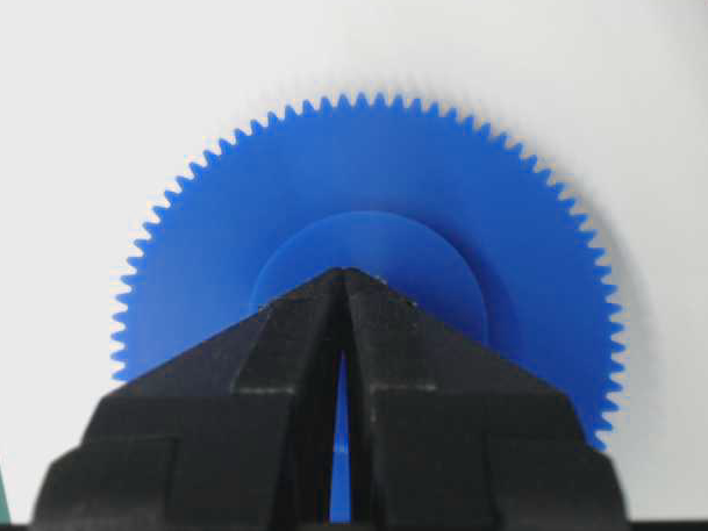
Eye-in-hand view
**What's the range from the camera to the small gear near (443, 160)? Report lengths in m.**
0.159 m

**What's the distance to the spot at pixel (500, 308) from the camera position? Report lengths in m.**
0.159 m

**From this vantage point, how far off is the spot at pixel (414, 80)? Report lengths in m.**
0.156 m

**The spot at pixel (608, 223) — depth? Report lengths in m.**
0.153 m

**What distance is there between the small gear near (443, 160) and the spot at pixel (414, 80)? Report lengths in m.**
0.018 m

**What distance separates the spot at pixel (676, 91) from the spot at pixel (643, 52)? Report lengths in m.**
0.010 m

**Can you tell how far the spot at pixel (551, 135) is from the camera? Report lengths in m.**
0.154 m

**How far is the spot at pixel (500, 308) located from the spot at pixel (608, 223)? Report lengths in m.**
0.028 m

